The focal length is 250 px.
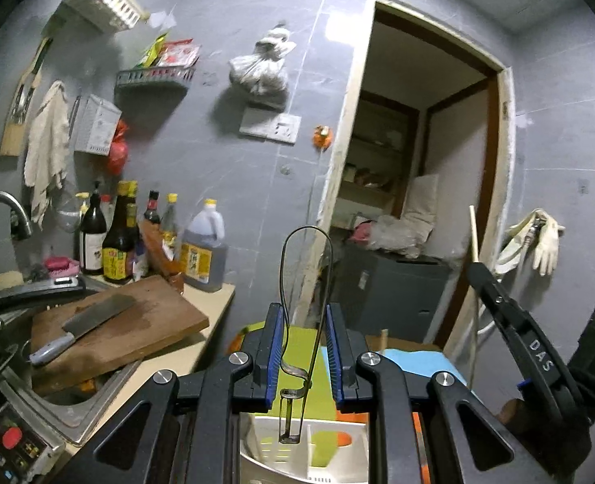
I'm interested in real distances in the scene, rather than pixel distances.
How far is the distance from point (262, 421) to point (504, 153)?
3.911 ft

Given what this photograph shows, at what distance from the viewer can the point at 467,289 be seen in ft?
2.89

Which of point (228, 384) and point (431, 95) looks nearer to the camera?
point (228, 384)

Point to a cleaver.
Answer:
[85,326]

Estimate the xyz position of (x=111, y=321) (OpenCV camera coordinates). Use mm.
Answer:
(-354, 148, 360)

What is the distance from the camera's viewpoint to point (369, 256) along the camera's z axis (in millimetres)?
1245

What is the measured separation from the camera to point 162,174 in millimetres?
689

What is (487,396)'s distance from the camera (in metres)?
0.66

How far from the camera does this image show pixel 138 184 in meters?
0.69

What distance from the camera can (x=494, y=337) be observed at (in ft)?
2.48

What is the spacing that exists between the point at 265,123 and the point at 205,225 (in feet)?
1.13

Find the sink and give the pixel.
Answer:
(77,412)

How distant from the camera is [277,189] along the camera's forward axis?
2.365 ft

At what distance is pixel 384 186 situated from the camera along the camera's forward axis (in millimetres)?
2016

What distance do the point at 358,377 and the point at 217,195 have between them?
28.15 inches

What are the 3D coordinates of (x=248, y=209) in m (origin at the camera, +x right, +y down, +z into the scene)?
(-0.144, -0.095, 0.726)

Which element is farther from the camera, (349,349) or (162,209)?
(162,209)

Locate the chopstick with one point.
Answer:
(473,233)

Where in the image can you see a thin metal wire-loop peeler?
[294,373]

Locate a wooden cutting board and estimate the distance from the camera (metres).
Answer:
(146, 318), 0.394 metres

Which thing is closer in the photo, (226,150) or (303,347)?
(303,347)

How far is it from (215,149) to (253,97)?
0.19 m

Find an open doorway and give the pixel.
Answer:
(419, 176)
